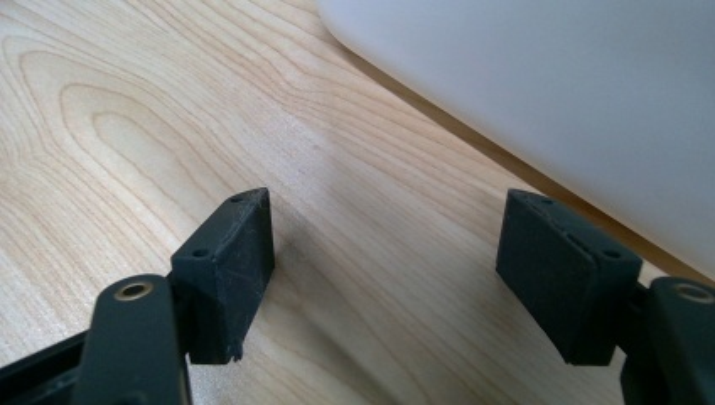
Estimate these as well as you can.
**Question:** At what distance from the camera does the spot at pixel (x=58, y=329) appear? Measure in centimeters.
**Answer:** 9.6 centimeters.

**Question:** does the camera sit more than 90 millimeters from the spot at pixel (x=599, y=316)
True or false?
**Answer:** False.

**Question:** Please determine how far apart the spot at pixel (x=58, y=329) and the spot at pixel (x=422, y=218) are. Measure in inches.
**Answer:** 4.1 inches.

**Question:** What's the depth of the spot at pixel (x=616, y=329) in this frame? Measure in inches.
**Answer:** 2.5 inches.

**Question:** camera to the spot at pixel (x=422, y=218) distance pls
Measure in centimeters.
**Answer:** 11.2 centimeters.

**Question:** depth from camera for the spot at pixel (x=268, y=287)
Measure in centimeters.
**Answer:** 10.2 centimeters.

